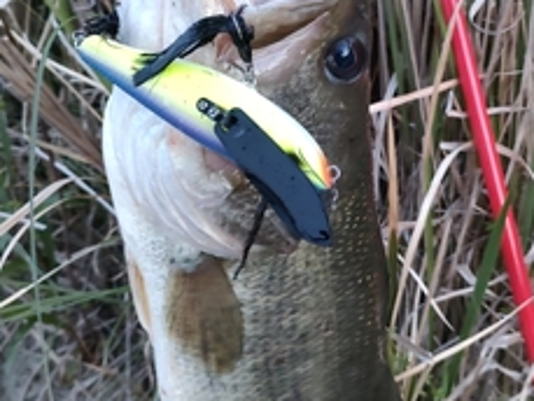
[request] how far behind the fishing lure at column 225, row 124, depth-wise, is the spot at column 173, row 371 in mm? Leave out the unit.
[reply] 129
[request] What's the depth to the spot at column 306, row 64 in mm? Leave out the unit.
[reply] 518
[request] How far does the camera sit from the spot at column 183, row 208 in mm? Leave out the unit.
[reply] 521
[request] Please tell me the depth of the spot at column 218, row 206 as seen from the camera. Report lengths in mm. Leave out the unit.
[reply] 523
[request] Measure the spot at column 218, row 206 to the fishing lure at column 225, row 124, straight line. Report lengths in mm. Leave out the unit.
[reply] 77
